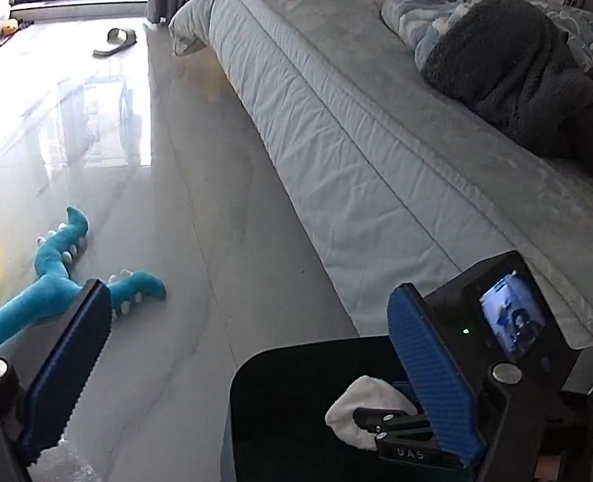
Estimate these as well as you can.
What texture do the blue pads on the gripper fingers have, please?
Ridged.
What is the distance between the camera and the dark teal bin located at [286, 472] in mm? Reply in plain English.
The camera depth at the dark teal bin located at [286, 472] is 541 millimeters.
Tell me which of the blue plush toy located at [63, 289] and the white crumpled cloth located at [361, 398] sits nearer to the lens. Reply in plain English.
Looking at the blue plush toy located at [63, 289] and the white crumpled cloth located at [361, 398], the camera sits closer to the white crumpled cloth.
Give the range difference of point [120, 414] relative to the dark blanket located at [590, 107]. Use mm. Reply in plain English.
Measured from the camera, point [120, 414] sits behind the dark blanket located at [590, 107] by 145 millimeters.
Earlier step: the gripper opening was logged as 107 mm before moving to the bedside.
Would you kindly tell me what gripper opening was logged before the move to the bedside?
The logged gripper opening was 107 mm.
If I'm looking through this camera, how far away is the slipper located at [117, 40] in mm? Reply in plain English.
From the lens, the slipper located at [117, 40] is about 1427 millimeters away.
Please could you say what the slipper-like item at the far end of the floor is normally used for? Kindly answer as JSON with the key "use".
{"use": "wearing on the foot"}
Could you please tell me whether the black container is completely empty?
No, it isn't.
